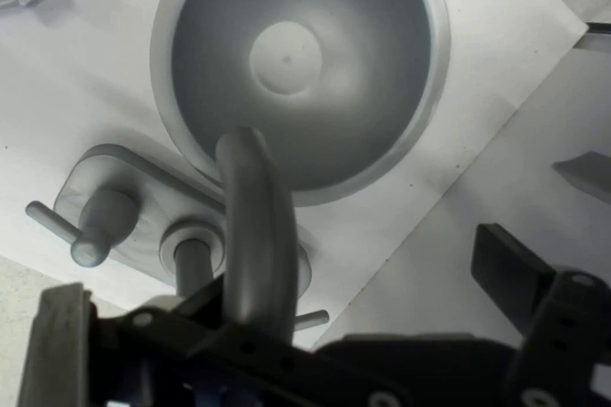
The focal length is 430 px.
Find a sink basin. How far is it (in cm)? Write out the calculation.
Pixel: (307, 63)
Endpoints: (154, 96), (439, 96)
Size in the image = 439 - 154 = 285 px
Real size ≈ 16.5 cm
Distance = focal length · real size / size in the image = 430 · 16.5 / 285 = 24.9 cm
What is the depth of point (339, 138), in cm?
26.9
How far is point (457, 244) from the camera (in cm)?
25.1
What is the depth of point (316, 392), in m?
0.076
